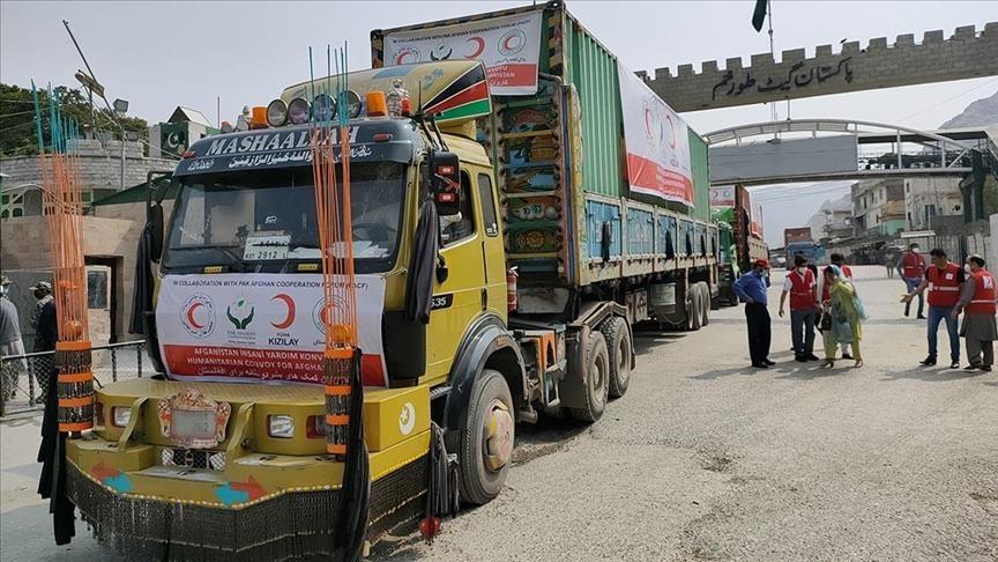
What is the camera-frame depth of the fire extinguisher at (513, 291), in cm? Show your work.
Edge pixels: (512, 266), (511, 311)
Actual size parallel to the image plane: about 36.2 cm
Size in the image = sqrt((512 - 511)^2 + (311 - 266)^2) = 45 px
Focal length: about 720 px
Distance = focal length * actual size / size in the image = 720 * 36.2 / 45 = 579.2 cm
